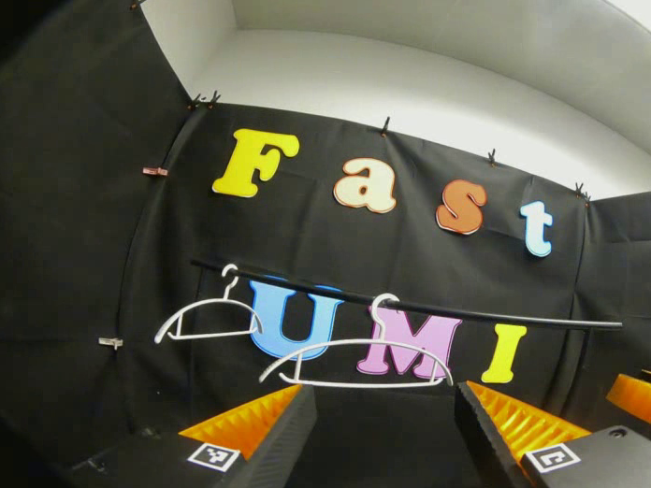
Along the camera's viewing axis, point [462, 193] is 1.06 m out.
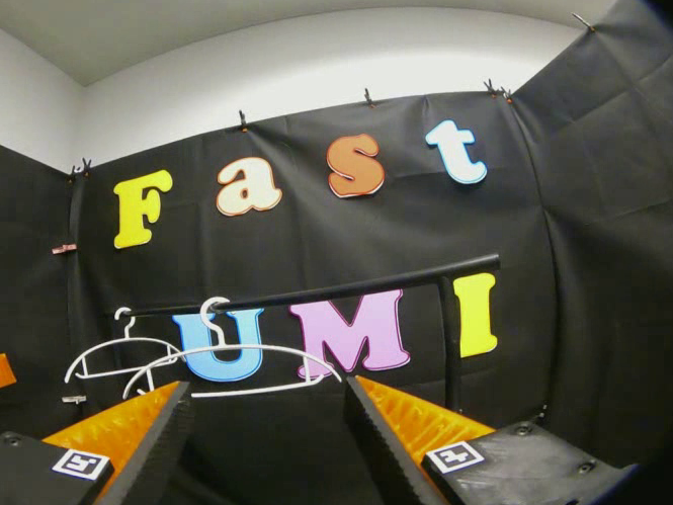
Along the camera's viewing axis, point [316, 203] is 1.05 m out.
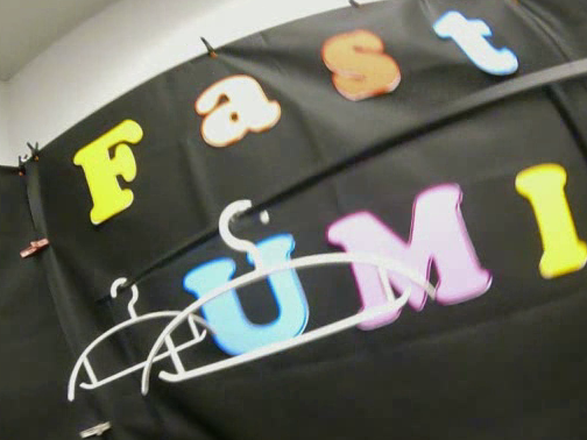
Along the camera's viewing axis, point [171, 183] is 1.01 m out.
